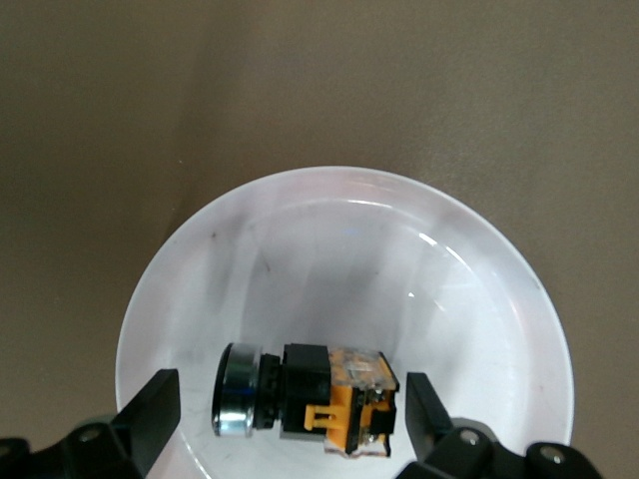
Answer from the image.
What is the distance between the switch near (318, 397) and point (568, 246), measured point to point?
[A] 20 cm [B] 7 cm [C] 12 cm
C
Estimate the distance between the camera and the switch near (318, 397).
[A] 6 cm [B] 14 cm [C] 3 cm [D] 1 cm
B
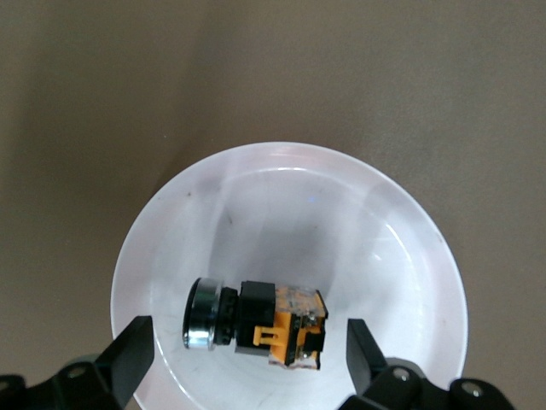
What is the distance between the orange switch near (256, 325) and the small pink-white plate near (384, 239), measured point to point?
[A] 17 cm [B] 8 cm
B
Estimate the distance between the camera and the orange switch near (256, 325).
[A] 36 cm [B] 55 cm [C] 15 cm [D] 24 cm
C
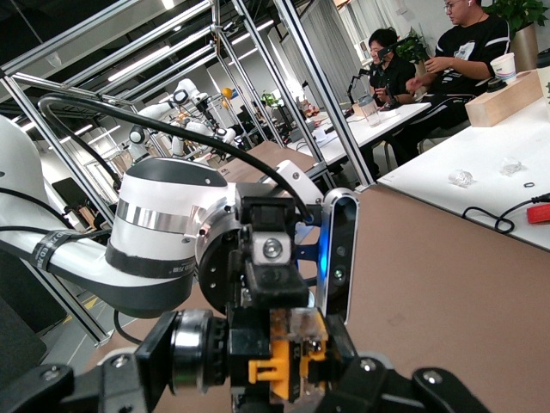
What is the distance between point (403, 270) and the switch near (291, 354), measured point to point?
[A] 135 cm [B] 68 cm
B
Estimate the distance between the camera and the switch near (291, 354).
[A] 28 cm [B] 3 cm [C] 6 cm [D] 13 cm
D
